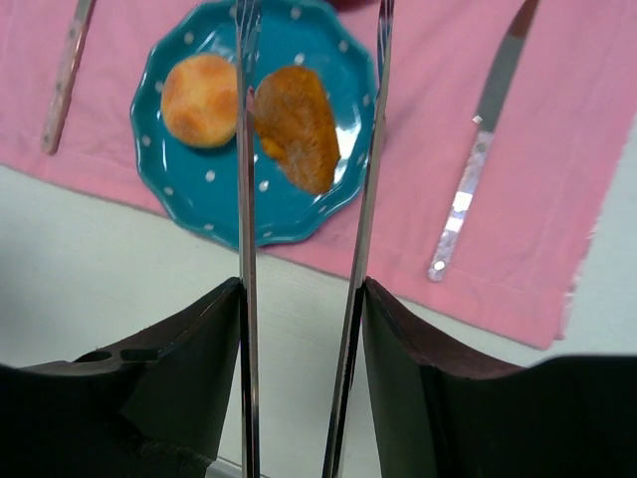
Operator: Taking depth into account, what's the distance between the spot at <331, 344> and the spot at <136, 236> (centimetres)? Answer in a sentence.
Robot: Between the spot at <331, 344> and the spot at <136, 236>, the distance is 18.9 centimetres.
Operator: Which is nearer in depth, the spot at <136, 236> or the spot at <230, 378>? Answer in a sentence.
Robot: Of the spot at <136, 236> and the spot at <230, 378>, the one in front from the camera's view is the spot at <230, 378>.
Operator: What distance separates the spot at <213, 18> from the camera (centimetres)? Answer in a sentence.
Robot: From the viewpoint of this photo, the spot at <213, 18> is 30.4 centimetres away.
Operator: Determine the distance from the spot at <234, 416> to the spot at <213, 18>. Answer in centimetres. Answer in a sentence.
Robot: From the spot at <234, 416> to the spot at <213, 18> it is 32.1 centimetres.
